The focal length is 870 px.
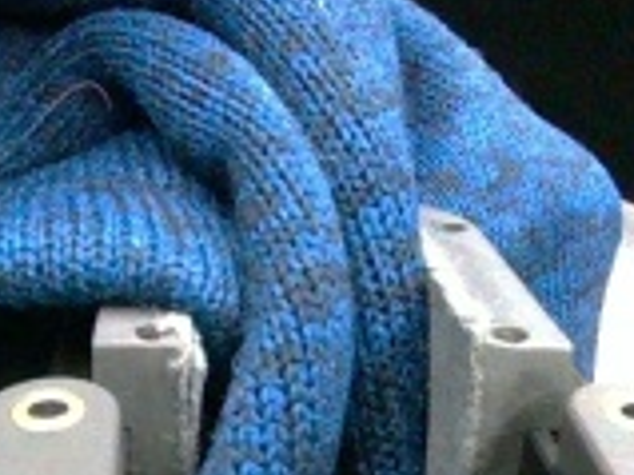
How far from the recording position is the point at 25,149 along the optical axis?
3.67 inches

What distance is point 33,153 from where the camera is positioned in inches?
3.68

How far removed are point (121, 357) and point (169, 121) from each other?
0.088ft

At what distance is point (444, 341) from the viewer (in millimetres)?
89

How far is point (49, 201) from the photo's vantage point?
0.287 feet

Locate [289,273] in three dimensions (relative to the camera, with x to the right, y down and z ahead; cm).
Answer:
(-0.3, 0.3, 8.5)

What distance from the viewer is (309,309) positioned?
8.4cm

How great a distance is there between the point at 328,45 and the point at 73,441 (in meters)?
0.05

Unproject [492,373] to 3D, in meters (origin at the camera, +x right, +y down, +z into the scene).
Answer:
(0.016, 0.012, 0.081)

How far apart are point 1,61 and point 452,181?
6.7 centimetres

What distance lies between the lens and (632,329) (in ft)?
1.67

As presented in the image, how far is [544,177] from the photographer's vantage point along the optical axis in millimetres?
142

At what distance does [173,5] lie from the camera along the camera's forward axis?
0.10 m

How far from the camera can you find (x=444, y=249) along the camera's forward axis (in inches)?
3.83

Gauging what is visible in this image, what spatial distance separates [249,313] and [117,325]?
0.01 metres

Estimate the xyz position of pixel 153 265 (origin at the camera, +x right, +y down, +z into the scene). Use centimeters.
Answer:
(-1.6, 0.3, 8.4)
